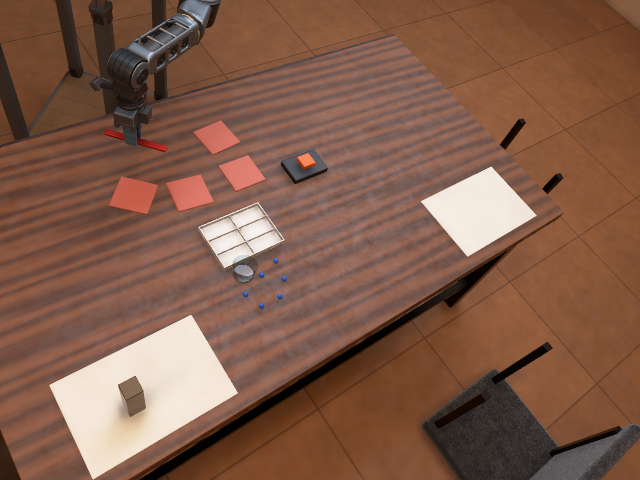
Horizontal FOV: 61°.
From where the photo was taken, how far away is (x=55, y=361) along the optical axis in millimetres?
1274

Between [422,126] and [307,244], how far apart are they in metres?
0.717

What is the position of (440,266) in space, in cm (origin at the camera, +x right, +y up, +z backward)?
(37.4, -8.2, -167.7)

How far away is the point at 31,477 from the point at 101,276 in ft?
1.605

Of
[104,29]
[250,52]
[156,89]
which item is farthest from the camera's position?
[250,52]

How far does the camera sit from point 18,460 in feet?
3.778

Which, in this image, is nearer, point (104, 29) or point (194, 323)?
point (194, 323)

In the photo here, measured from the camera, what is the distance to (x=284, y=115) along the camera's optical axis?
186.8 cm

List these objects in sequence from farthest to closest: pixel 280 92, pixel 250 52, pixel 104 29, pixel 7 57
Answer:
pixel 250 52 > pixel 7 57 > pixel 280 92 > pixel 104 29

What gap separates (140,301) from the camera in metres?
1.399

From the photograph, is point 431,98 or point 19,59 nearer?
point 431,98

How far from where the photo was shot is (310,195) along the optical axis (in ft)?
5.606

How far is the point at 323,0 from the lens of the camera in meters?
3.602

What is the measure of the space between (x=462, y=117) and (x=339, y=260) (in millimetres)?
865

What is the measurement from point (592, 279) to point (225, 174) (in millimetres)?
2120

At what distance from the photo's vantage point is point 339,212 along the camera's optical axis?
1.699m

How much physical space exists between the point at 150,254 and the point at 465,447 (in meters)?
1.467

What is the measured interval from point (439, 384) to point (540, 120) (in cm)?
199.6

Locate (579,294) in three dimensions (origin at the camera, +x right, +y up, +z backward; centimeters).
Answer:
(132.7, -27.9, -276.1)

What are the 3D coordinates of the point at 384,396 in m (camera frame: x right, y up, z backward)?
(0.267, -0.648, -2.236)

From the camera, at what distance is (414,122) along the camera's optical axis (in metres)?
2.001

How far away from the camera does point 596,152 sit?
3.405 metres
